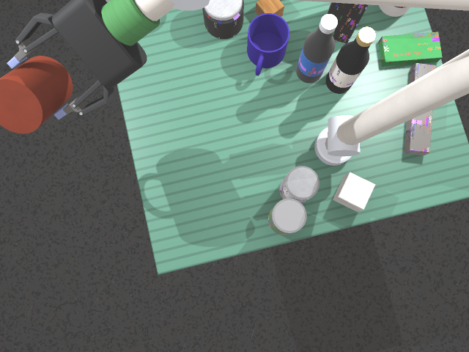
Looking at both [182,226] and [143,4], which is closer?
[143,4]

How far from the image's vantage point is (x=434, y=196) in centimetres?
101.4

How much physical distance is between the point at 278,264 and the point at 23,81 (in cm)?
117.7

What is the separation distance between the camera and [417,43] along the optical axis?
103.6 cm

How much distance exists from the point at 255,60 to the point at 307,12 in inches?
6.98

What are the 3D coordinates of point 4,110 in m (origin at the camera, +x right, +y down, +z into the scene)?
(-0.332, -0.094, 0.674)

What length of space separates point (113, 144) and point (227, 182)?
82.8 cm

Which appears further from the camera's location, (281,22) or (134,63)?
(281,22)

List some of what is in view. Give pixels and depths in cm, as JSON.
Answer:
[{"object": "block", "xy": [270, 7], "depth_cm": 103.3}, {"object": "mug", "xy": [267, 39], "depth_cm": 106.5}]

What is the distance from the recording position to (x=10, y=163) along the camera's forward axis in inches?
67.24

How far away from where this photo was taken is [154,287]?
1.639m

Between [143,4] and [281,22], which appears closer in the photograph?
[143,4]

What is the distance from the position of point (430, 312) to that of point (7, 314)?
1466 mm

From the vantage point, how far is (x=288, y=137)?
1035 millimetres

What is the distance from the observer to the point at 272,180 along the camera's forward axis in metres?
1.020

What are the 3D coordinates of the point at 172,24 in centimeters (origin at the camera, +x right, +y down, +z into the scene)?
(-14.2, -34.7, 107.6)

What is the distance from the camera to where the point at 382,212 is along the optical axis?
1.009 meters

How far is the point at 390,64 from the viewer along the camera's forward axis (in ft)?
3.431
